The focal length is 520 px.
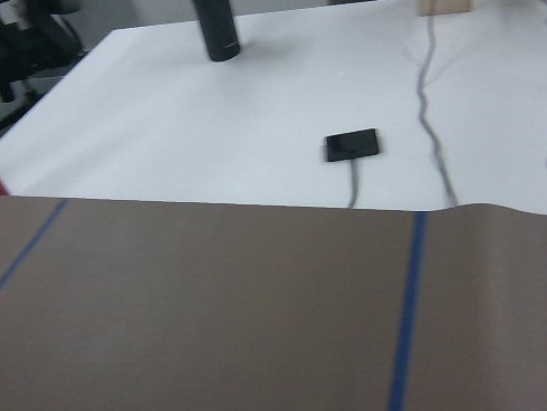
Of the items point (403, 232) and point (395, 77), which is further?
point (395, 77)

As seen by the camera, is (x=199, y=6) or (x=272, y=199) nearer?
(x=272, y=199)

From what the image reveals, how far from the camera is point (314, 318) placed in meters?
0.390

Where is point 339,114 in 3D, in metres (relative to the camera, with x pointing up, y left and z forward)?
(0.127, -0.092, 0.718)

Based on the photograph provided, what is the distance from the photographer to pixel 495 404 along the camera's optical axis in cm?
32.5

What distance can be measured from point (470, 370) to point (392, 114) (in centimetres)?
42.1

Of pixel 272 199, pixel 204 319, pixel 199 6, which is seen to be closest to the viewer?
pixel 204 319

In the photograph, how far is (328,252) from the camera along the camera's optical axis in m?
0.431

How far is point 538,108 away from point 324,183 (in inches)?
11.29

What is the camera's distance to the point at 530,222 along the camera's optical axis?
0.422 meters

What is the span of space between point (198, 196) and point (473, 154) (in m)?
0.330

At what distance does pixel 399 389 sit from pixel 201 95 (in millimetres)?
600

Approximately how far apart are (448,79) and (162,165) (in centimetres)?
41.8

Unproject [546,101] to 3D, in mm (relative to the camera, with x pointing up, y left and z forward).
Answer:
(131, -343, 656)

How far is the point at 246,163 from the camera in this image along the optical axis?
0.680 m

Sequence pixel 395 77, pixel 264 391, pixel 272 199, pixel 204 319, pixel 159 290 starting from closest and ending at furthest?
1. pixel 264 391
2. pixel 204 319
3. pixel 159 290
4. pixel 272 199
5. pixel 395 77

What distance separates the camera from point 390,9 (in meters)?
0.901

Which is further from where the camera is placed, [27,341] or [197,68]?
[197,68]

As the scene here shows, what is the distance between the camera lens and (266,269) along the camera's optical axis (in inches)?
16.99

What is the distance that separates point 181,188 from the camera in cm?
65.9

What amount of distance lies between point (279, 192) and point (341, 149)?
0.107 meters

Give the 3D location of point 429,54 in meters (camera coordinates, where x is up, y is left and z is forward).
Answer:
(0.230, -0.237, 0.787)

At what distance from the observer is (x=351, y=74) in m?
0.789
